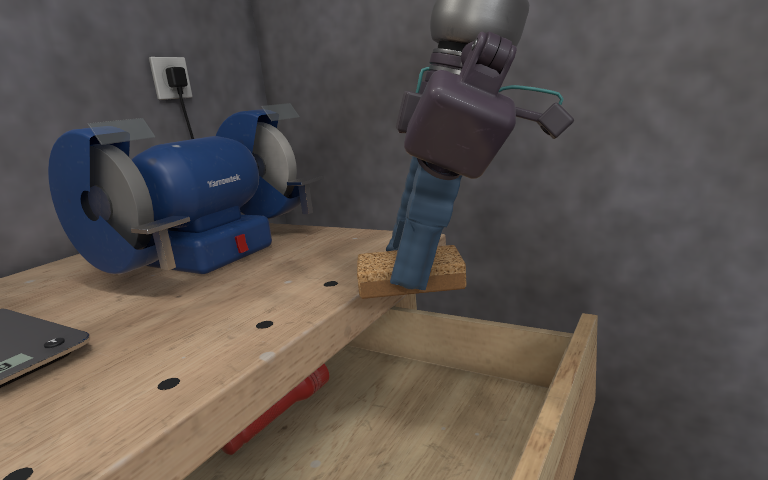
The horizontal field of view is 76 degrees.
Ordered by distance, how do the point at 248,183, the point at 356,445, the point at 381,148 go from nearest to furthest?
the point at 356,445 → the point at 248,183 → the point at 381,148

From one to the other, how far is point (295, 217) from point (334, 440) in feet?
2.802

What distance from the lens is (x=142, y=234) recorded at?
0.623 meters

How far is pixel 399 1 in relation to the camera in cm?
102.9

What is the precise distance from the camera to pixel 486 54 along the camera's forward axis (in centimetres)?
34.1

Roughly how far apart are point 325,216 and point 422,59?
1.561 ft

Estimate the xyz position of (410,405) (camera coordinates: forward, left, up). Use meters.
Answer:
(0.629, -0.034, -0.212)

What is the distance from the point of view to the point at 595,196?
3.105ft

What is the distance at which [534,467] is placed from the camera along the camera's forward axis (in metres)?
0.369

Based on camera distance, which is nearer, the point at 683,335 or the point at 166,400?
the point at 166,400

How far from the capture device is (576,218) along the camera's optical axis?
3.204 feet

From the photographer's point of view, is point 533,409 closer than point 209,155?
Yes

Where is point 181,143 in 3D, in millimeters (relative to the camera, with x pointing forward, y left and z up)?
(714, 294, 140)

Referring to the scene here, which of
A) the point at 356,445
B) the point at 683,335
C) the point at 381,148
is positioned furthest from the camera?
the point at 381,148

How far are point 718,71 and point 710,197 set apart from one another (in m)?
0.208

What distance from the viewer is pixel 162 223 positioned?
0.595m

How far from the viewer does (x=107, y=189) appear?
621 mm

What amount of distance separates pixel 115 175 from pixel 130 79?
0.468m

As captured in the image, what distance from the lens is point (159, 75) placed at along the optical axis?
1.010m

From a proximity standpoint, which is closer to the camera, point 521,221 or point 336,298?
point 336,298

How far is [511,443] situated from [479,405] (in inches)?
2.98

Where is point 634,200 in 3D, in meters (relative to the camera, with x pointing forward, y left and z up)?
(0.914, -0.465, 0.073)

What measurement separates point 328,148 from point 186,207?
0.591 meters
